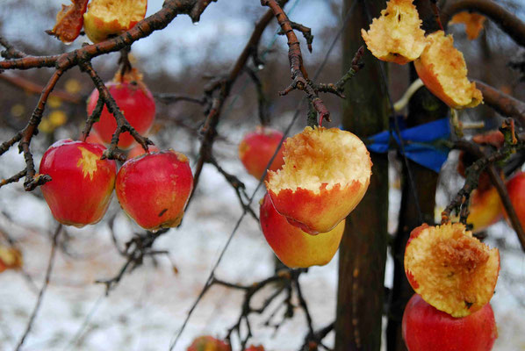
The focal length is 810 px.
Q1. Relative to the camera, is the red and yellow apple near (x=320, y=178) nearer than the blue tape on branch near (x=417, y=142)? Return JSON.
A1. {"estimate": true}

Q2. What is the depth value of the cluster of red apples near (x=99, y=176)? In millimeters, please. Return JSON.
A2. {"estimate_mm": 730}

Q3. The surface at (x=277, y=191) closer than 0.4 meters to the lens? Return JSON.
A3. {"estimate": false}

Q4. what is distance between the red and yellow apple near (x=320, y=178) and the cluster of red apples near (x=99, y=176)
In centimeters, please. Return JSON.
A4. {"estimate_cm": 21.2}

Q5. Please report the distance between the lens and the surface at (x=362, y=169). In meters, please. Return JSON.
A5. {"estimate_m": 0.627}

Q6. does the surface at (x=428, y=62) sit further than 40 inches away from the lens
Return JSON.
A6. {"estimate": false}

